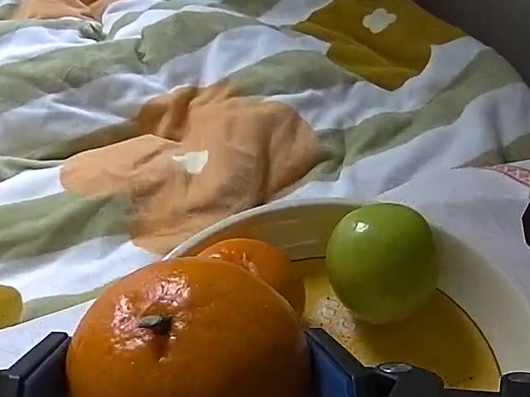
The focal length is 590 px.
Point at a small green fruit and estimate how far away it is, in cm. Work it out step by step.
Position in the image: (382, 262)
Opposite edges: (382, 203), (382, 325)
Span in pixels = 325 - 203 = 122 px
Real span ≈ 5.6 cm
Depth = focal length · real span / span in pixels = 590 · 5.6 / 122 = 27.1 cm
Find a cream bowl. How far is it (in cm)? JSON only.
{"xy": [524, 317], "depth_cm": 23.4}
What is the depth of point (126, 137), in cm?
70.2
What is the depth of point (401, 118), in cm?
65.5
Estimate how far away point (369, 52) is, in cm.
76.2
